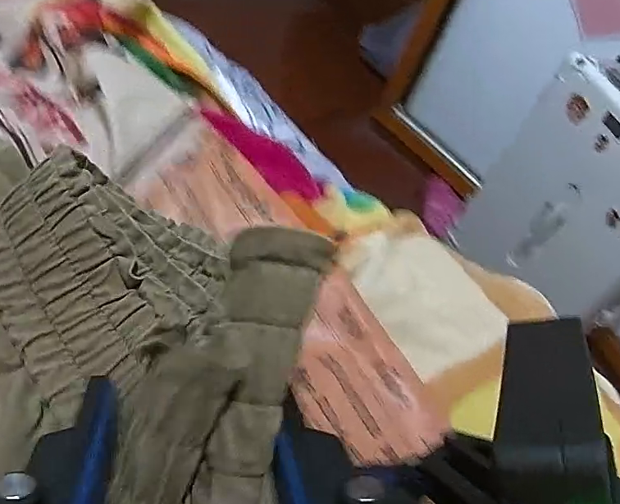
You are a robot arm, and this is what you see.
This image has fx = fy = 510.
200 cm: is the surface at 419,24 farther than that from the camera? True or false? False.
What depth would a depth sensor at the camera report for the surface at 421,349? 33.5 cm.
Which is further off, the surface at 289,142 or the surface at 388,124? The surface at 388,124.
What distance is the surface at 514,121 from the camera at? 123.5 cm.
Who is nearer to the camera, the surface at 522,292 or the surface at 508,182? The surface at 522,292.
